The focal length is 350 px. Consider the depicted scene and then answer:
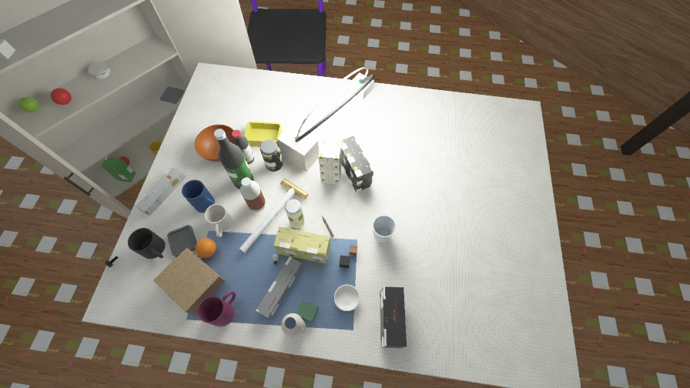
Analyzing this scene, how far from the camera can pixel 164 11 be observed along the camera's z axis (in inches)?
58.68

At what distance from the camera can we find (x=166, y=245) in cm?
120.5

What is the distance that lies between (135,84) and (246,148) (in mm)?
1027

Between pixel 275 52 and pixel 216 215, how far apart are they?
1053mm

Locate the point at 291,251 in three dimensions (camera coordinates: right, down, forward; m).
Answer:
(-0.173, 0.186, 1.131)

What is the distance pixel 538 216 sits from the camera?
1270mm

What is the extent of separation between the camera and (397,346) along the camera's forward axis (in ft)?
3.235

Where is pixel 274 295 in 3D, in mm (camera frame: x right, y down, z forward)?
(-221, 318, 1097)

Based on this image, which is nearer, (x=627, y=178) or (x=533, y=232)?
(x=533, y=232)

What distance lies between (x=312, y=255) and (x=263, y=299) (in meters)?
0.201

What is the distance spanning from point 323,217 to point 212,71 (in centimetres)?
87.9

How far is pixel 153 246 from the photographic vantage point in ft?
3.727

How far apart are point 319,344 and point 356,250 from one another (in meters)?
0.314

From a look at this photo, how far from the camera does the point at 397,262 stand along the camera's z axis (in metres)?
1.187

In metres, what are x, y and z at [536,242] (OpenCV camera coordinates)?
(0.672, 0.169, 1.227)

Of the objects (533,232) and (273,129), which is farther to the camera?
(273,129)

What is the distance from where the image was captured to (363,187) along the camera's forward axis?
1.297m

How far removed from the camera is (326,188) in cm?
131.0

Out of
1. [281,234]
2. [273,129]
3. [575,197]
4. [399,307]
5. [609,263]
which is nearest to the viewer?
[399,307]

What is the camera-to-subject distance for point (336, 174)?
1250 mm

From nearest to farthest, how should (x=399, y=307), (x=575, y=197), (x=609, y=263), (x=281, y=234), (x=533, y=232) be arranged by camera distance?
(x=399, y=307), (x=281, y=234), (x=533, y=232), (x=609, y=263), (x=575, y=197)

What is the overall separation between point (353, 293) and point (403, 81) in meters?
1.725
